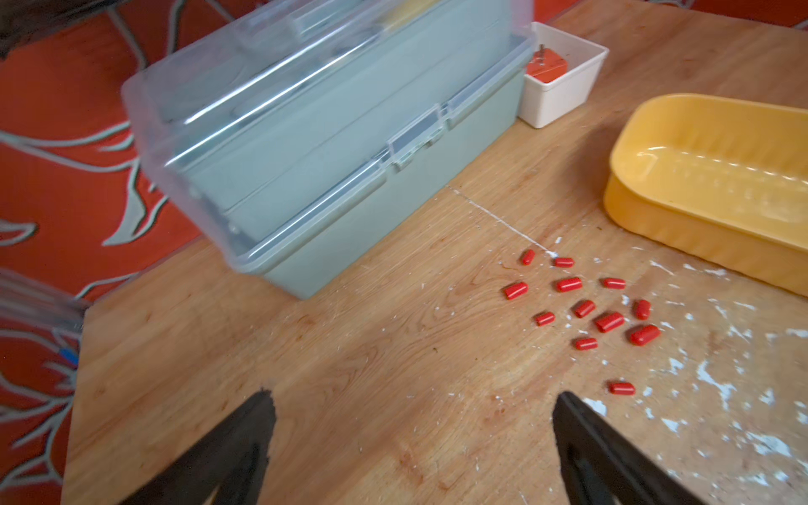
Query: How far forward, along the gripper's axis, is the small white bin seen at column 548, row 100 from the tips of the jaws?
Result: 36.6 cm
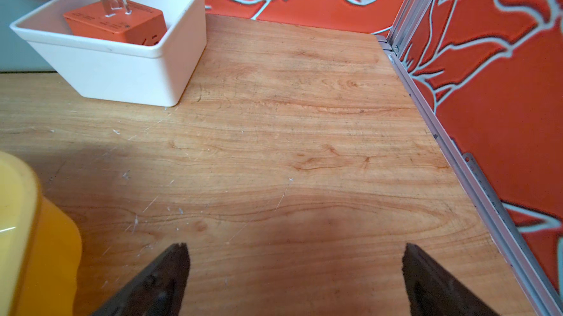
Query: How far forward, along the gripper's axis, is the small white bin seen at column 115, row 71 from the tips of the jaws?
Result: 13.6 cm
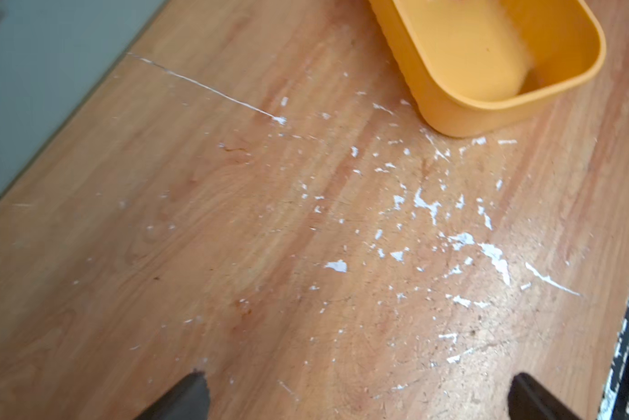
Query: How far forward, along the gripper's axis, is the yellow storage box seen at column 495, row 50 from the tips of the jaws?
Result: 30.4 cm
